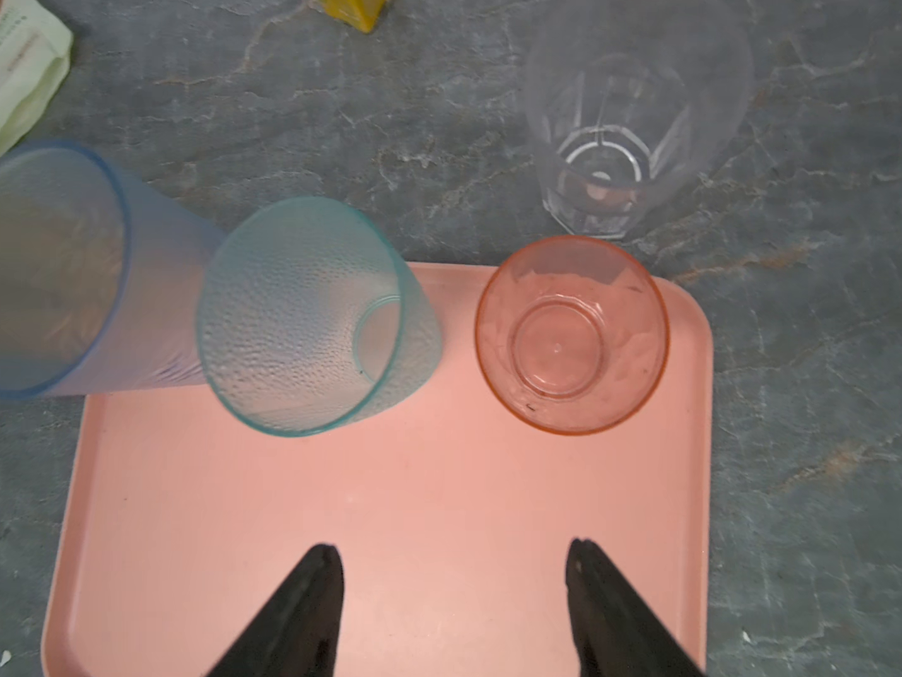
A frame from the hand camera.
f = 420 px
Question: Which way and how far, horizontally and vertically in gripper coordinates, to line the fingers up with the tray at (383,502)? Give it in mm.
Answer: 37 millimeters left and 113 millimeters down

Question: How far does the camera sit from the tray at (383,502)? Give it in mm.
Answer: About 248 millimeters

